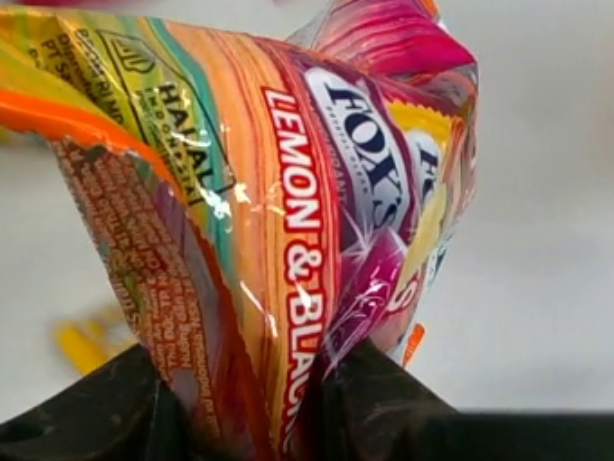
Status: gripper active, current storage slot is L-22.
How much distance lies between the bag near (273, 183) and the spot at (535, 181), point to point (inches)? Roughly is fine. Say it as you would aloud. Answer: Nineteen inches
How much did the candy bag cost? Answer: The photo doesn't show a price, so I can't tell what it cost.
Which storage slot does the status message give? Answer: The status message gives storage slot L-22.
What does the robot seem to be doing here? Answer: It seems to be picking up or moving a packaged bag with its gripper.
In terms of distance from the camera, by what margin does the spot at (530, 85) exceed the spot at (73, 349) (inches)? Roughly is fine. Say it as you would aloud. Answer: Five inches
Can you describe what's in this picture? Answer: A dark gripper is holding a shiny, colorful Fox's candy bag above a pale surface, with a blurry yellow item in the background.
